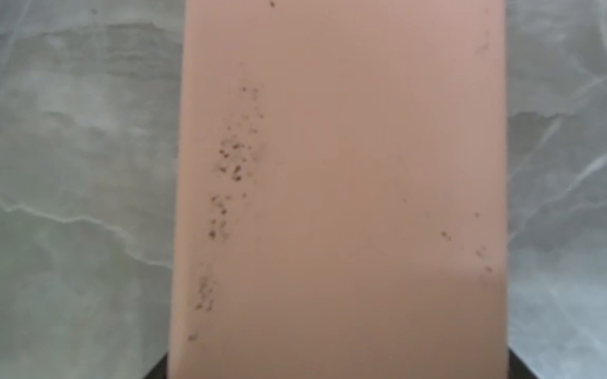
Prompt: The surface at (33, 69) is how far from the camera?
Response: approximately 11.1 cm

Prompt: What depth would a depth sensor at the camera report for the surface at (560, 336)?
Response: approximately 9.6 cm

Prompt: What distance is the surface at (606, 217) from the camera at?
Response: approximately 9.3 cm

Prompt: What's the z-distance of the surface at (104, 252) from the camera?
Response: approximately 11.0 cm

